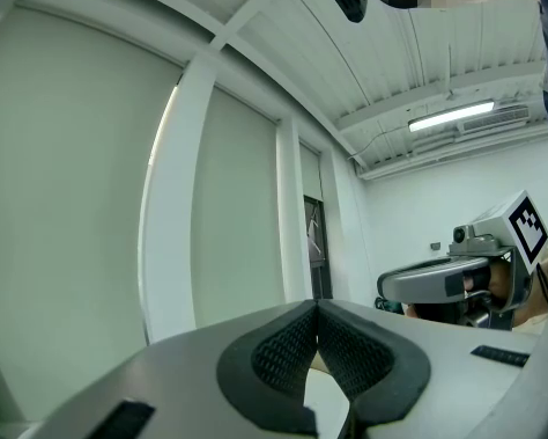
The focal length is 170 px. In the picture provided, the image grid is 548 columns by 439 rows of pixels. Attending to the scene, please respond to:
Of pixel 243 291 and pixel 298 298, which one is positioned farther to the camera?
pixel 298 298

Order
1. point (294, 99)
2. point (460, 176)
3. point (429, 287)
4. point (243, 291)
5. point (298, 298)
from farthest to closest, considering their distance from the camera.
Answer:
point (460, 176) > point (294, 99) > point (298, 298) > point (243, 291) > point (429, 287)

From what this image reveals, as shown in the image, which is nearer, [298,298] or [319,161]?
[298,298]

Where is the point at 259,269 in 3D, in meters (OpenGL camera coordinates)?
(-0.105, -0.343, -1.203)

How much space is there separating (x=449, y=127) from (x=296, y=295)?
306.5 cm

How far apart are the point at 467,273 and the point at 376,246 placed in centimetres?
301.7

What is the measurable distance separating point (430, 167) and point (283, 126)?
2547mm

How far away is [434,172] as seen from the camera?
2059 millimetres

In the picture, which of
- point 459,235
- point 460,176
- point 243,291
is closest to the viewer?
point 459,235

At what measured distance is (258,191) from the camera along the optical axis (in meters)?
1.32

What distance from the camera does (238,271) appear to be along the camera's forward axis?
3.579ft

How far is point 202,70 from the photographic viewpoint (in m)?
0.94

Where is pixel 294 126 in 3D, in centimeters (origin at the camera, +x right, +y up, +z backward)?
(16.3, 86.4, -150.7)

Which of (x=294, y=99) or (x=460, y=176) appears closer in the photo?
(x=294, y=99)

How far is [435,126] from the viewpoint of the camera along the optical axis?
65.02 inches

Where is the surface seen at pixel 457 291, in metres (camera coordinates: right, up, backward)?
(0.148, -0.063, -0.090)

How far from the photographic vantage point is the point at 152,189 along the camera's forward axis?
72.5 centimetres

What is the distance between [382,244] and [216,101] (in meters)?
2.96

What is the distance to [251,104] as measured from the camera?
1.36 meters

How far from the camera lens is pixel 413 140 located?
80.56 inches

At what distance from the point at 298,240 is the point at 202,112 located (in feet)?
3.49

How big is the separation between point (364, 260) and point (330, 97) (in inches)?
84.06

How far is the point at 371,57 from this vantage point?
3.336 ft
